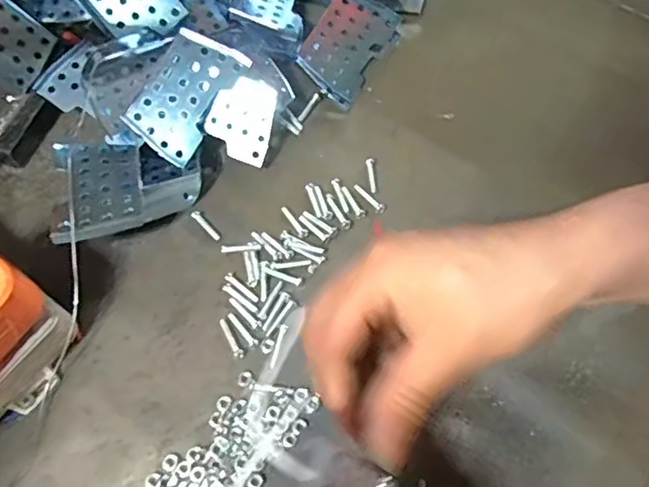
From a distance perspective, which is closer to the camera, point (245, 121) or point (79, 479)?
point (79, 479)

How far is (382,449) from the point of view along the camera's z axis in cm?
21.5

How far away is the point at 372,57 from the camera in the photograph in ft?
1.254

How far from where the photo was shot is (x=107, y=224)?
0.307 meters

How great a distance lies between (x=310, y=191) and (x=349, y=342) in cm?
13.4

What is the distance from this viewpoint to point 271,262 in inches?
12.66

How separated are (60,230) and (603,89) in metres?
0.335

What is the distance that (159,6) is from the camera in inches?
14.36

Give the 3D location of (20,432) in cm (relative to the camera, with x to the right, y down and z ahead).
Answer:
(-14.7, 9.2, 29.1)

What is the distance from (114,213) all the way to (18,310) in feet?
0.238

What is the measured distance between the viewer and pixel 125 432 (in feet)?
0.956

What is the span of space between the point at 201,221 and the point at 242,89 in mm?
80

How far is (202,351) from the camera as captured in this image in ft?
1.002

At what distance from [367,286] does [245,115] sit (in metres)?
0.162

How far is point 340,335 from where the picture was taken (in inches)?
8.95

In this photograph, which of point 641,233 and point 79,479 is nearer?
point 641,233

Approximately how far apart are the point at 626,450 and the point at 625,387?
3.1 centimetres

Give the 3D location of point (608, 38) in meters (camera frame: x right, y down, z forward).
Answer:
(0.189, -0.136, 0.382)

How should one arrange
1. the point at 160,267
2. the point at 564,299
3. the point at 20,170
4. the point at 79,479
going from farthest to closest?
the point at 20,170 > the point at 160,267 > the point at 79,479 > the point at 564,299

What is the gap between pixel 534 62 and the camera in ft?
1.249

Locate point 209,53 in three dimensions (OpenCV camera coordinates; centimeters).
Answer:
(-6.6, -10.9, 33.8)

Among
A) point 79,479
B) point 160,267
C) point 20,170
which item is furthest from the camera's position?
point 20,170

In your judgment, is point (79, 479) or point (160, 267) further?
point (160, 267)
